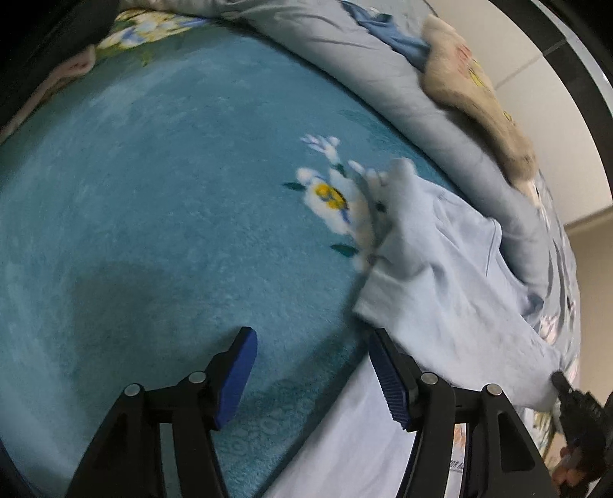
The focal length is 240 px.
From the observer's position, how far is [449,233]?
0.181 metres

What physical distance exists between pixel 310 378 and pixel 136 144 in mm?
191

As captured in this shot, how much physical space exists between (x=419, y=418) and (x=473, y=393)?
27 millimetres

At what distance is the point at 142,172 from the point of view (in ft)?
0.368

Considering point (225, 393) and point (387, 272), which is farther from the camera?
point (387, 272)

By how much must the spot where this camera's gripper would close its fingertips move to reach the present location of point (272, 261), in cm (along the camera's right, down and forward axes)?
(-2.1, -3.9, 0.2)

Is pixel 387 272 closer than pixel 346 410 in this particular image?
No

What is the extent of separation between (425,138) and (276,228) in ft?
0.630

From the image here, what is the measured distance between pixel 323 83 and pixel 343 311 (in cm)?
22.7

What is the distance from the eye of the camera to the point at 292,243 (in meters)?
0.140

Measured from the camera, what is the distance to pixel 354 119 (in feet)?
0.629

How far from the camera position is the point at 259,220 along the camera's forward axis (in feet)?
0.445

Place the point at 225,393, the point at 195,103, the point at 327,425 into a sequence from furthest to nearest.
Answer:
the point at 195,103
the point at 327,425
the point at 225,393

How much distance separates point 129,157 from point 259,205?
0.333 ft

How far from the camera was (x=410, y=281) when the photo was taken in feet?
0.447

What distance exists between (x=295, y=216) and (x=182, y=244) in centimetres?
7.0

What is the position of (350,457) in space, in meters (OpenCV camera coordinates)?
(0.025, 0.119, 0.111)

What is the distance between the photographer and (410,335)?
13.0 cm

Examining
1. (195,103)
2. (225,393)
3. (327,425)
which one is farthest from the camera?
(195,103)

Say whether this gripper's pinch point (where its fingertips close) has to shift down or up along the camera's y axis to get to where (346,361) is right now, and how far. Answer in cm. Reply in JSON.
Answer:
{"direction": "down", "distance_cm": 2.2}

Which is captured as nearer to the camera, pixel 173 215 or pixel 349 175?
pixel 173 215

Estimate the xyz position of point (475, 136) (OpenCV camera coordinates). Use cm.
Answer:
(19.7, -15.8, 19.7)

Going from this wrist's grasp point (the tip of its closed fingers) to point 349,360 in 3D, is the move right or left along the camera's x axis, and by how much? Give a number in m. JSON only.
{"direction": "right", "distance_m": 0.024}

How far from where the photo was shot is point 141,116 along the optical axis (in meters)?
0.117

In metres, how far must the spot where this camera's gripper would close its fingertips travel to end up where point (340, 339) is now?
0.020

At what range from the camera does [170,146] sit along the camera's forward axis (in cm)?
12.3

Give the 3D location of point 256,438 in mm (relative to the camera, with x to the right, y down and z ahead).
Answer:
(-30, 93, 103)
